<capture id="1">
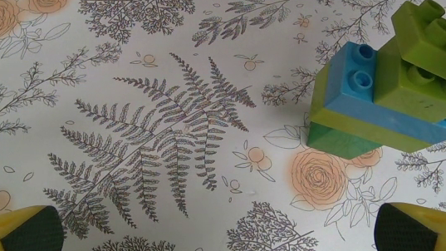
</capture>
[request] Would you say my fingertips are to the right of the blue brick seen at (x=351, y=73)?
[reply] no
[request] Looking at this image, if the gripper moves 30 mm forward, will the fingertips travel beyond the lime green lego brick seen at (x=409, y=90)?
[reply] no
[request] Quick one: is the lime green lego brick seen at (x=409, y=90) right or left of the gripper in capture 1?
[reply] right
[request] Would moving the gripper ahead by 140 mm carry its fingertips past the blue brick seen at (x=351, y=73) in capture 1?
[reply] yes
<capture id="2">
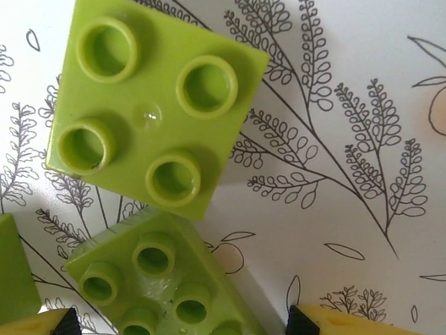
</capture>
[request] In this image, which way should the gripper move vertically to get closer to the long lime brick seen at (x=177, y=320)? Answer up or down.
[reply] up
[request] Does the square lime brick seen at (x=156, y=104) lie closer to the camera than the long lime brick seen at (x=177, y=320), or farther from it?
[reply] closer
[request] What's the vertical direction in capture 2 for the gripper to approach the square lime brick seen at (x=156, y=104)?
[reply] up
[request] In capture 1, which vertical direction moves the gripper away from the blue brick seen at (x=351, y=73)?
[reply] down
